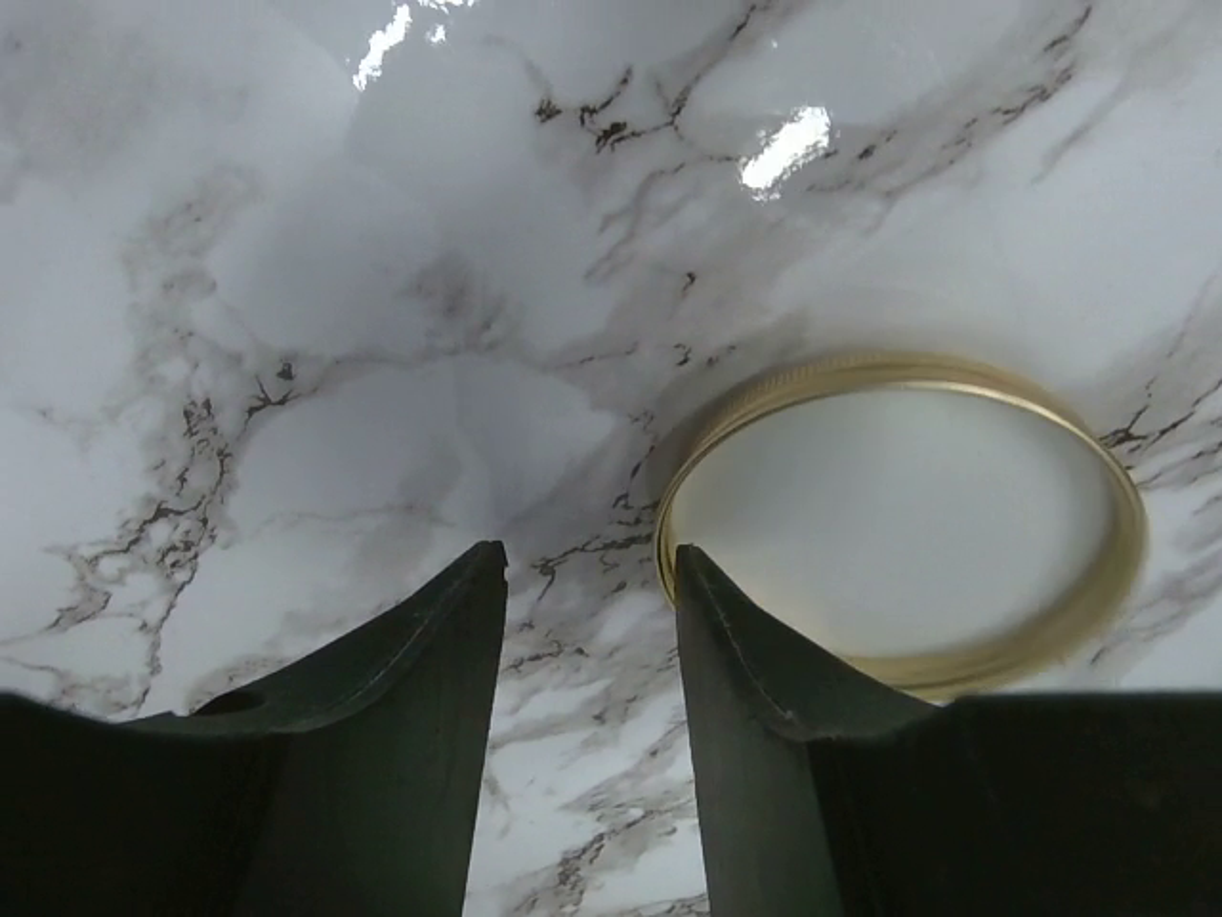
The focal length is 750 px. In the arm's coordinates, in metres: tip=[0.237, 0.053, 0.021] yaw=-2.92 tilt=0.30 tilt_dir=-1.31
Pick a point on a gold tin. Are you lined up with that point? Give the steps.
Gold tin: pixel (1054, 635)
Going straight down, the gripper lands at: (586, 527)
Offset right in the image ≈ 0.109 m
Offset up in the image ≈ -0.031 m
Image right, in the arm's axes = (cos(yaw), sin(yaw)) = (cos(-2.92), sin(-2.92)) = (-0.976, -0.220)
Image up, in the arm's axes = (-sin(yaw), cos(yaw)) = (0.220, -0.976)
Move = offset right × image right + offset up × image up = 0.109 × (-0.976, -0.220) + (-0.031) × (0.220, -0.976) = (-0.113, 0.006) m
Goal = tip + move = (0.237, 0.053) + (-0.113, 0.006) = (0.124, 0.059) m
Distance to move = √((-0.113)² + 0.006²) = 0.113 m
Lined up (within 0.02 m)? 0.113 ≥ 0.02, so no
